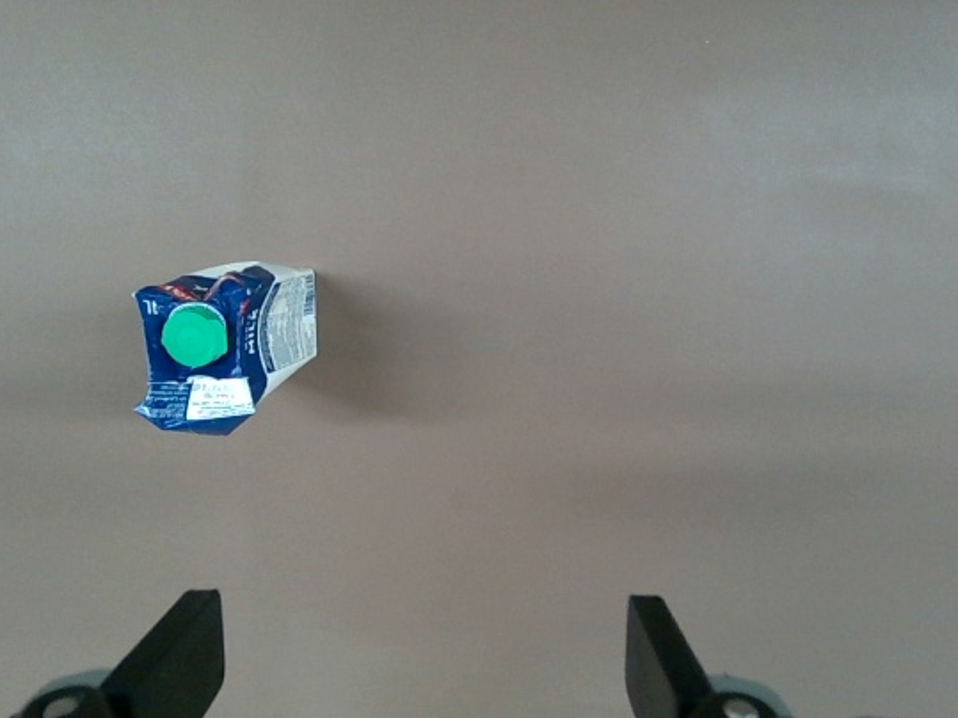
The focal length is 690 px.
How far into the scene is the green cap at (194, 336), counting from the camera in centimetres? 35.2 centimeters.
I'd like to know the width of the green cap at (194, 336). I need it in centimetres. 3.3 centimeters.
